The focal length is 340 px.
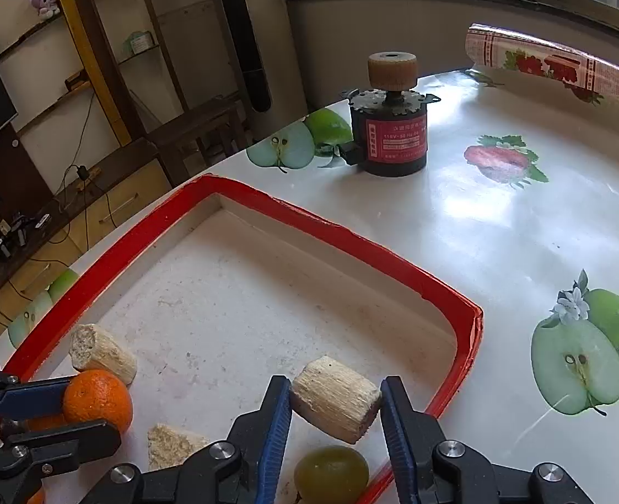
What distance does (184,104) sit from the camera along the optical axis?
1711 millimetres

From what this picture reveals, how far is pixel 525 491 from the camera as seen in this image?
0.054m

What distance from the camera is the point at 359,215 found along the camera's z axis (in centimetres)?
22.7

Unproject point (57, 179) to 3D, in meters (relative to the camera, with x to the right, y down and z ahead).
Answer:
(-1.466, -0.478, 1.545)

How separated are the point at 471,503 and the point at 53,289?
0.957 feet

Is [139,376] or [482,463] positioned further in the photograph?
[139,376]

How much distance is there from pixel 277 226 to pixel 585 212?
0.737 ft

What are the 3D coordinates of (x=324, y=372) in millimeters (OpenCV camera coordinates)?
(5, 41, 112)

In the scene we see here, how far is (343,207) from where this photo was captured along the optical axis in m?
0.236

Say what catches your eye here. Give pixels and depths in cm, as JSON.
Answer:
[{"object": "green grape", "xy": [332, 476], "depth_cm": 9.8}, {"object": "bench", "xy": [518, 228], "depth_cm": 19.3}, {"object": "pale sugarcane chunk", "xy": [336, 406], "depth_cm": 10.3}, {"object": "black motor", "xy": [394, 139], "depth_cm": 23.0}, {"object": "red-rimmed tray", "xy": [342, 233], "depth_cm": 17.0}]

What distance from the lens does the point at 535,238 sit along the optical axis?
184 mm

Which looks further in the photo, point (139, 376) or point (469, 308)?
point (139, 376)

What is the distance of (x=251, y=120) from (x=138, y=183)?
747 millimetres

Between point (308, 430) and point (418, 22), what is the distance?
1537 millimetres

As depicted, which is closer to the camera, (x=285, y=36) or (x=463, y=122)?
(x=463, y=122)

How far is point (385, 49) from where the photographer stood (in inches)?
54.06

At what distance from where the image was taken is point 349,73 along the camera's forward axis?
1641 mm

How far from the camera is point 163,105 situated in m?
1.693
